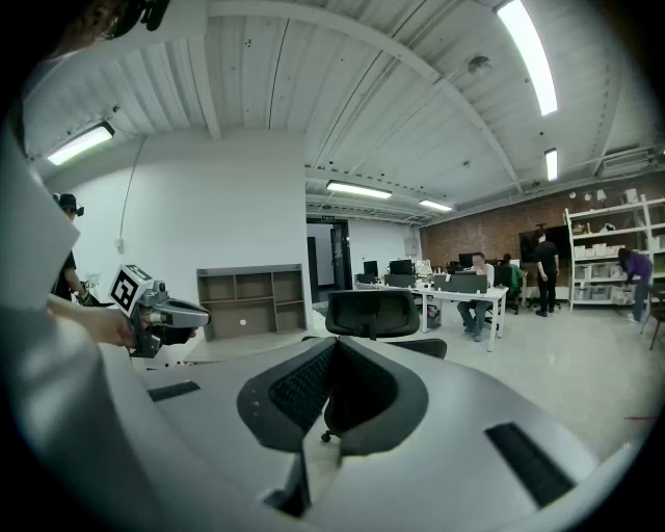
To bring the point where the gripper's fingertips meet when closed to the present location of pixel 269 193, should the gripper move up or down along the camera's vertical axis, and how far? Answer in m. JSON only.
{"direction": "up", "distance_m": 0.761}

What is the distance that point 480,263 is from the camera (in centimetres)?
194.9

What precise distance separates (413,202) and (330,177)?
2.774 m

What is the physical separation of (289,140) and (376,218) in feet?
12.425

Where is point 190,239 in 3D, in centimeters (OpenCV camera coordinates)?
(-135.5, -22.4, 115.1)

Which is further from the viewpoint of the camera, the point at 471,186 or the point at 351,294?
the point at 471,186

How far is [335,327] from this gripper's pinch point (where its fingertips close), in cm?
51.7

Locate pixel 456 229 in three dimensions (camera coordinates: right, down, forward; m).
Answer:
(3.781, -1.071, 4.133)

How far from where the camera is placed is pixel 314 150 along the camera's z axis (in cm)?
202.4

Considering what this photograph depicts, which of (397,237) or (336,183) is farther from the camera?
(397,237)

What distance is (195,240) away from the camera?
1.170m

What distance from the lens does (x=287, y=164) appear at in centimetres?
153.8

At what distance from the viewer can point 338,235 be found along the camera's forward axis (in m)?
4.950

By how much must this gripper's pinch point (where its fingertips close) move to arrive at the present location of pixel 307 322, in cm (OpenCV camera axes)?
(-26.0, 50.4, 130.3)

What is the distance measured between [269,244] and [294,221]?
340 mm

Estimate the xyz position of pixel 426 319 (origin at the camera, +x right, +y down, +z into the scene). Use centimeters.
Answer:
(159.1, 98.3, 243.7)

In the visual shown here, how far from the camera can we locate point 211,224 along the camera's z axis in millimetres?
1232

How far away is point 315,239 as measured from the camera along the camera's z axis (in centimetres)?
497.6

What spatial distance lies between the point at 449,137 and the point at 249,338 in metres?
3.509

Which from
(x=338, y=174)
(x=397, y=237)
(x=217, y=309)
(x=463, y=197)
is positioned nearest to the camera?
(x=217, y=309)

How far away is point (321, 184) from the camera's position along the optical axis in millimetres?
3017

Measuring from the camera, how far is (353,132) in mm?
1713

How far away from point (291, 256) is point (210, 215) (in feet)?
2.937

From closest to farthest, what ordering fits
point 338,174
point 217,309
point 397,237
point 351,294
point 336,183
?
point 351,294
point 217,309
point 336,183
point 338,174
point 397,237

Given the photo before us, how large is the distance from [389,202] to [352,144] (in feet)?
7.805

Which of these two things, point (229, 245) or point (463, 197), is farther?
point (463, 197)

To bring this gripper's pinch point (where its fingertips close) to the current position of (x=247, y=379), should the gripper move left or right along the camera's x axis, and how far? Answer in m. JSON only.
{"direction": "left", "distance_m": 0.025}
